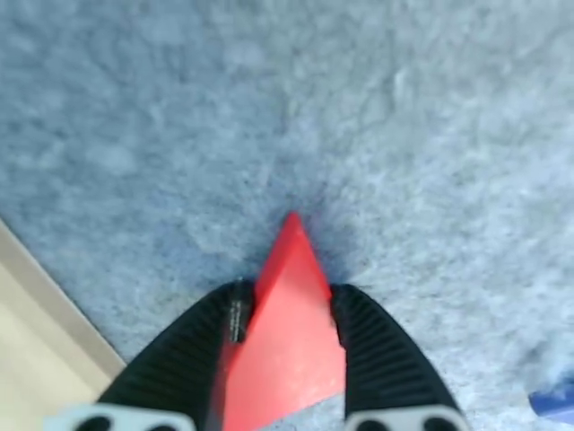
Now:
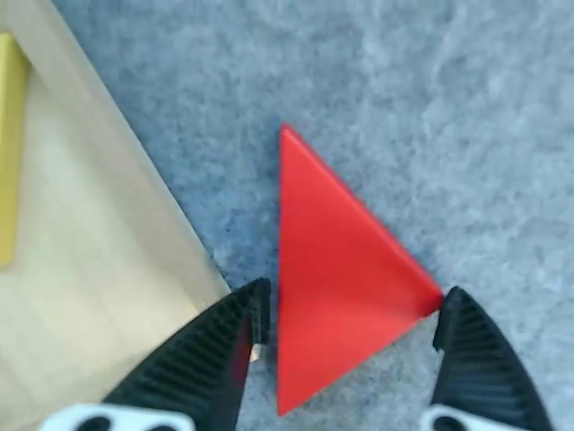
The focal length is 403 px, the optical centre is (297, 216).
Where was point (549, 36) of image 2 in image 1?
[445, 286]
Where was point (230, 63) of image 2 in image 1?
[165, 263]
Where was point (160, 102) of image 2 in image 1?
[95, 279]
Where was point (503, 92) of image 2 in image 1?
[400, 313]
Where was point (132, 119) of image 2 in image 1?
[65, 286]
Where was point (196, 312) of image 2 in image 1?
hidden
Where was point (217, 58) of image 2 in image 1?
[153, 258]
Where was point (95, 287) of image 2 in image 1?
[30, 386]
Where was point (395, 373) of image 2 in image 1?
out of view
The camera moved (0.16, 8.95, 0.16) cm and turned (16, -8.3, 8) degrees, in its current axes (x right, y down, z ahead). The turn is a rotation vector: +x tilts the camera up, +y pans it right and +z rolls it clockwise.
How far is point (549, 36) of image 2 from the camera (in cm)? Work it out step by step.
Match in image 1: (445, 286)
Lens distortion: small
With the camera's turn undone = (445, 286) rotated by (-16, 8.3, -8) degrees = (552, 391)
Shift in y = 391 - 36 = 355 px
Pixels from centre = 391 - 216 = 175 px
Depth = (focal length * move down - pixels from centre * move ahead) / shift = (403 * 8.95 - 175 * 0.16) / 355 = (3606.85 - 28) / 355 = 3578.85 / 355 = 10.1 cm
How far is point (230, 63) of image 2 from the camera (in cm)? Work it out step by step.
Match in image 1: (165, 263)
Lens distortion: small
With the camera's turn undone = (165, 263) rotated by (-16, 8.3, -8) degrees = (236, 395)
Shift in y = 395 - 63 = 332 px
Pixels from centre = 395 - 216 = 179 px
Depth = (focal length * move down - pixels from centre * move ahead) / shift = (403 * 8.95 - 179 * 0.16) / 332 = (3606.85 - 28.64) / 332 = 3578.21 / 332 = 10.8 cm
